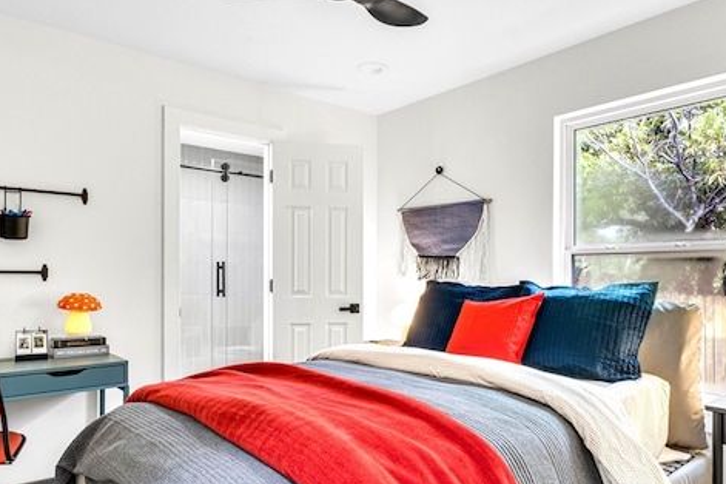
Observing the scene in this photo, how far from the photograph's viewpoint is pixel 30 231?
283 cm

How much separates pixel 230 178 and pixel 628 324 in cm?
383

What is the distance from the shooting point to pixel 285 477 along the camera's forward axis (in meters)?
1.21

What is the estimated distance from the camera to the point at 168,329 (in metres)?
3.23

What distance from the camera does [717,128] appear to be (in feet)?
8.53

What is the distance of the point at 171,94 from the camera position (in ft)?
11.1

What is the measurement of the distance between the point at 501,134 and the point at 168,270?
2.27 metres

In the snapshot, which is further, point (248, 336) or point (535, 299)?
point (248, 336)

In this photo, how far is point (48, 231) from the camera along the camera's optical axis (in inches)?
114

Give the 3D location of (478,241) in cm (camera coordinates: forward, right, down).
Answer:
(353, 77, 0)

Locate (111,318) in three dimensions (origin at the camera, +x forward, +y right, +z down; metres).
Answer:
(3.06, -1.45, 0.45)

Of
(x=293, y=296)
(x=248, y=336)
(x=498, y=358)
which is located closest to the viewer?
(x=498, y=358)

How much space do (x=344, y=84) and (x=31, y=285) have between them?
230 centimetres

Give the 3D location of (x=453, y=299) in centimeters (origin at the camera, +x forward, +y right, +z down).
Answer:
(287, 50, 32)

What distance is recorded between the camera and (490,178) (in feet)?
11.5

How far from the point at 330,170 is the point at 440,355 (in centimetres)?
206

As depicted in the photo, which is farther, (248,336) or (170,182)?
(248,336)

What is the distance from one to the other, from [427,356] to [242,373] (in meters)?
0.76

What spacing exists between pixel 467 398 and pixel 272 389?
2.18 feet

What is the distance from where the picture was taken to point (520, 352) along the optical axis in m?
2.34

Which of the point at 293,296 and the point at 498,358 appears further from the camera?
the point at 293,296

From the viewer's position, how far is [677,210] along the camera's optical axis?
2.70 meters

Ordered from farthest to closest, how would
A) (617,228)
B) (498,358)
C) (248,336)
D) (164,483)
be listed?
(248,336) → (617,228) → (498,358) → (164,483)
